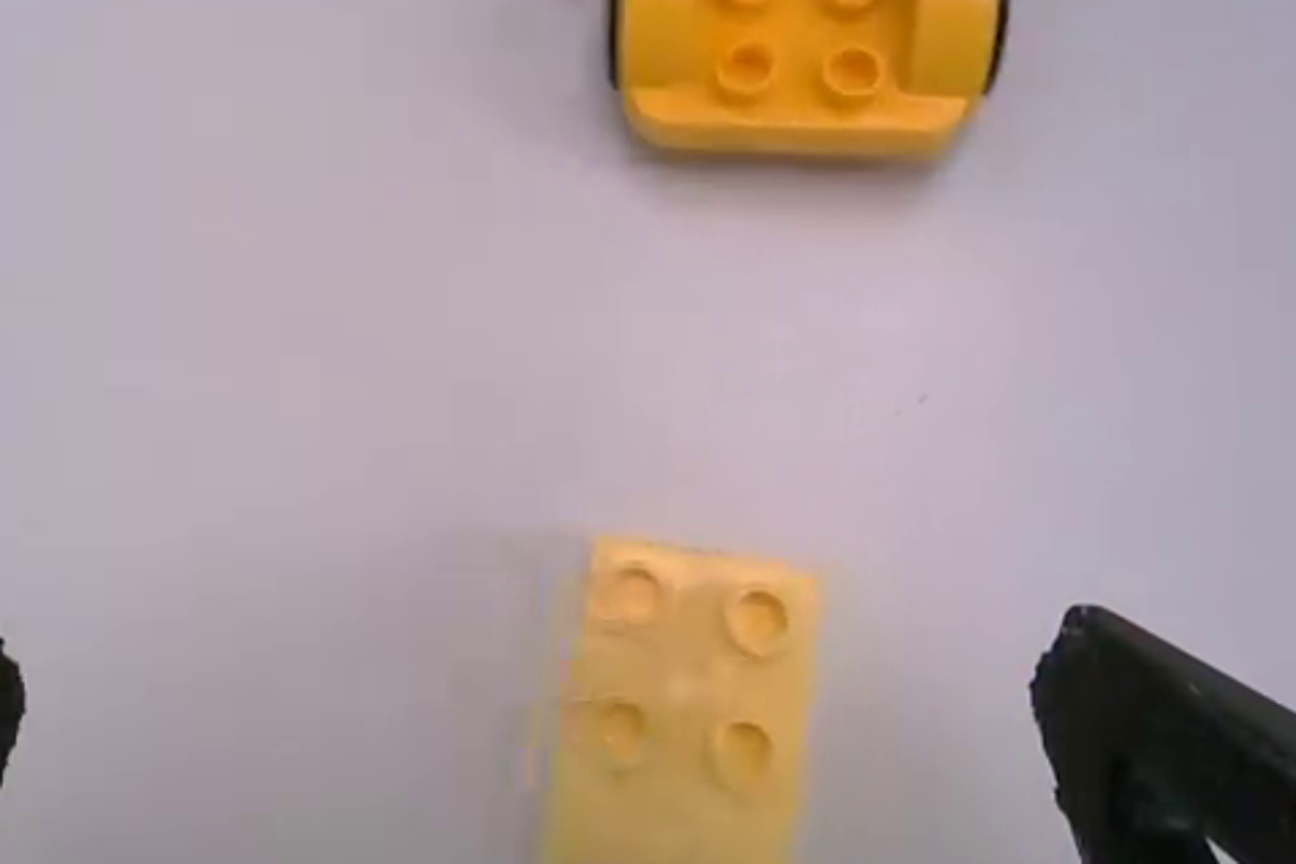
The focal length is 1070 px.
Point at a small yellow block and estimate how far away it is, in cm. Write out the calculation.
Pixel: (686, 705)
Opposite edges: (563, 710), (802, 745)
Size in pixels = √((802 − 563)² + (745 − 710)²) = 242 px
Physical size ≈ 3.1 cm
Distance from the camera = focal length × physical size / size in pixels = 1070 × 3.1 / 242 = 13.7 cm
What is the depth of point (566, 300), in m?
0.178
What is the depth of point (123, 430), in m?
0.183
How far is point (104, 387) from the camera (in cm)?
18.6
